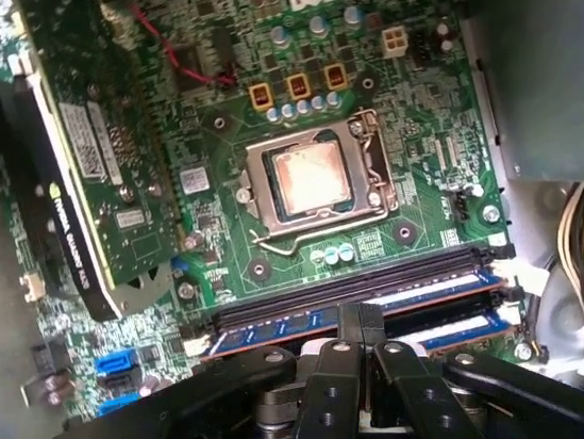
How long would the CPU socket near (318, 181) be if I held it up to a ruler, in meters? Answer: 0.073 m
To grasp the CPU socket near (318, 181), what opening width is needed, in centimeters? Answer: 5.1 cm
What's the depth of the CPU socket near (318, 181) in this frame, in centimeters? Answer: 20.3 cm
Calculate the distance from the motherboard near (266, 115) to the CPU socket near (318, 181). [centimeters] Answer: 4.1 cm
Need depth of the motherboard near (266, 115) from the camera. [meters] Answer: 0.204 m
